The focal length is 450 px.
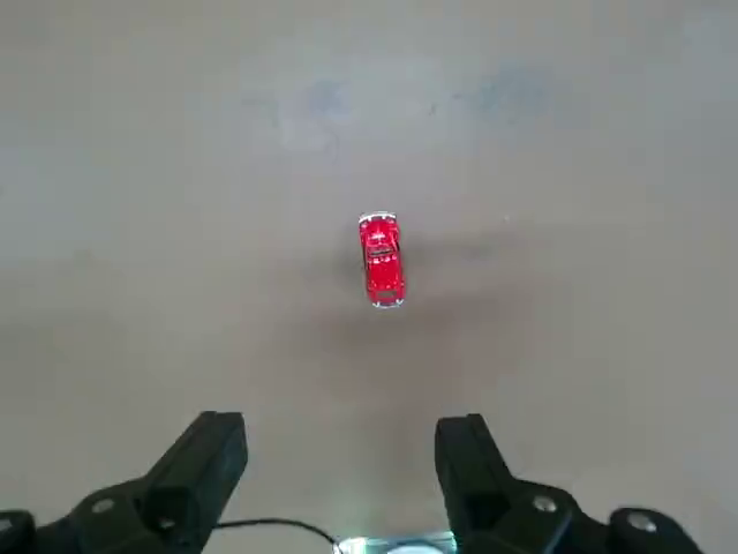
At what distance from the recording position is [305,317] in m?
0.566

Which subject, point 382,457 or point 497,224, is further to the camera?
point 382,457

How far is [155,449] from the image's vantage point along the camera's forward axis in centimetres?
61.4

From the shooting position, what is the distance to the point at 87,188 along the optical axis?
527 millimetres

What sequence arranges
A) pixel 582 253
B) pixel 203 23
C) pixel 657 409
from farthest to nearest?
pixel 657 409
pixel 582 253
pixel 203 23

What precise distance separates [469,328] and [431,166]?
0.207m

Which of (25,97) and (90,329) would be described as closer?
(25,97)

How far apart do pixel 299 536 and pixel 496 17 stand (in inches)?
28.59

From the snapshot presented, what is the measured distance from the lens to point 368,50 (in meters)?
0.492

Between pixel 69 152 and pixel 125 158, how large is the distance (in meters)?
0.064

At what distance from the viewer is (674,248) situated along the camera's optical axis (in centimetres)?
54.7

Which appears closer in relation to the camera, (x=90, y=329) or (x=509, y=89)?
(x=509, y=89)

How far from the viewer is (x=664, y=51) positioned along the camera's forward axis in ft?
1.619

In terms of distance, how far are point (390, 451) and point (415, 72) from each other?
0.483 metres

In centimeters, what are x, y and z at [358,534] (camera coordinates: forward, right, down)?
(64.8, -2.1, 37.0)

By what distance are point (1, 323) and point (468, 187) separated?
615mm

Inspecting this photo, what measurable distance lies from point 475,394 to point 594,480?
8.84 inches

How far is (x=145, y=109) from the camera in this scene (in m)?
0.506

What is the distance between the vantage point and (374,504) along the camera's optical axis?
2.081ft

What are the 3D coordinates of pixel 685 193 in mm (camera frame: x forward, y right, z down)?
(531, 376, -106)

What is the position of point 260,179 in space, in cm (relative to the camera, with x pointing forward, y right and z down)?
(52.5, -13.3, -12.1)

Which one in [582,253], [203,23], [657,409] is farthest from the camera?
[657,409]

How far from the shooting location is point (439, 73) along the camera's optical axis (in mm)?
498
